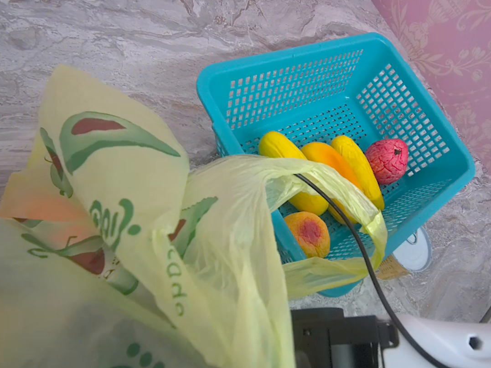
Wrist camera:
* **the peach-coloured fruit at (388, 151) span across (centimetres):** 6.1
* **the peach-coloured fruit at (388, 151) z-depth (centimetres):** 46.2
